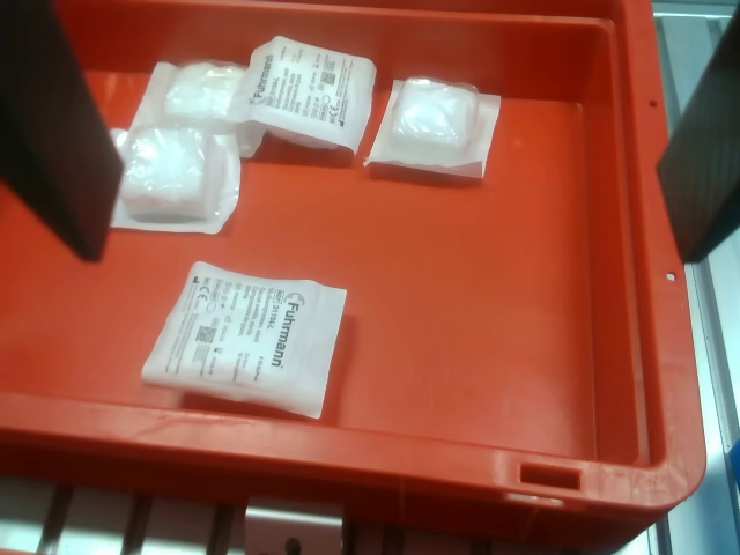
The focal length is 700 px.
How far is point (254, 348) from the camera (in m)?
0.34
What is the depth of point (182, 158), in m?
0.41
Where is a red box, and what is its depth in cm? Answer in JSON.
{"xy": [512, 398], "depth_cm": 35.6}
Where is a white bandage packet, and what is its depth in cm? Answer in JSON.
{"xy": [437, 126], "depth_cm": 42.0}
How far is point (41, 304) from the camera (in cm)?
39.2
